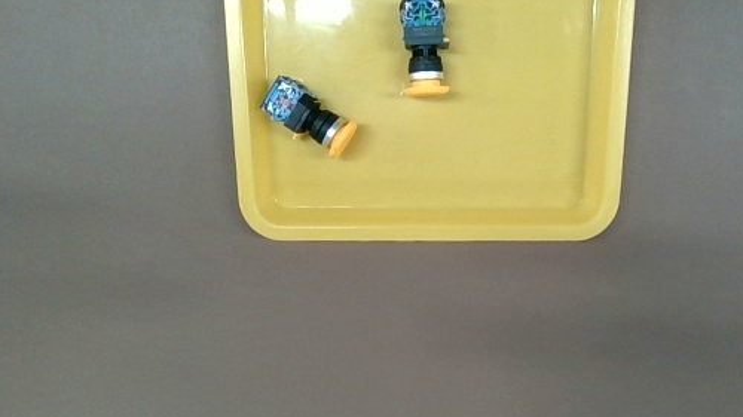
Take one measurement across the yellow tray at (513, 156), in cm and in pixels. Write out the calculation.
True size: about 33.2 cm
Opposite edges: (231, 77), (627, 77)
Size in pixels = 627 - 231 = 396 px
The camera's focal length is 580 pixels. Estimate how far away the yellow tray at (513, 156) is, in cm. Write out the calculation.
Depth = focal length * true size / size in pixels = 580 * 33.2 / 396 = 48.6 cm
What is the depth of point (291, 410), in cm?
57.9
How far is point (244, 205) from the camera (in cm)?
50.6
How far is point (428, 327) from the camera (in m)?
0.557
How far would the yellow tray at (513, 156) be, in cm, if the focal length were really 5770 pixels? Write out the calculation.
Depth = focal length * true size / size in pixels = 5770 * 33.2 / 396 = 483.7 cm
